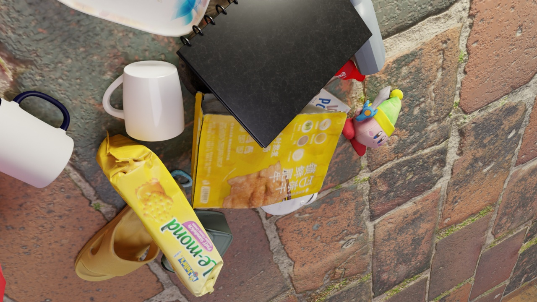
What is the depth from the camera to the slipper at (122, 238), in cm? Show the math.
Edges: (80, 277), (142, 222)
True size across the line of sight ~ 14.5 cm
Apparent size = sqrt((142 - 80)**2 + (277 - 222)**2) = 83 px
Focal length ~ 380 px
Distance from the camera = focal length * true size / apparent size = 380 * 14.5 / 83 = 66.4 cm
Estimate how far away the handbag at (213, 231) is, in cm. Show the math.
Edges: (215, 211), (172, 272)
True size across the line of sight ~ 14.7 cm
Apparent size = sqrt((215 - 172)**2 + (272 - 211)**2) = 75 px
Distance from the camera = focal length * true size / apparent size = 380 * 14.7 / 75 = 74.5 cm
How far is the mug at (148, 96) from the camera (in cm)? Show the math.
Edges: (102, 100), (183, 100)
True size across the line of sight ~ 11.1 cm
Apparent size = 183 - 102 = 81 px
Distance from the camera = focal length * true size / apparent size = 380 * 11.1 / 81 = 52.1 cm
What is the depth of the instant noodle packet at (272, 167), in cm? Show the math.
Edges: (192, 142), (337, 142)
True size across the line of sight ~ 22.0 cm
Apparent size = 337 - 192 = 145 px
Distance from the camera = focal length * true size / apparent size = 380 * 22.0 / 145 = 57.7 cm
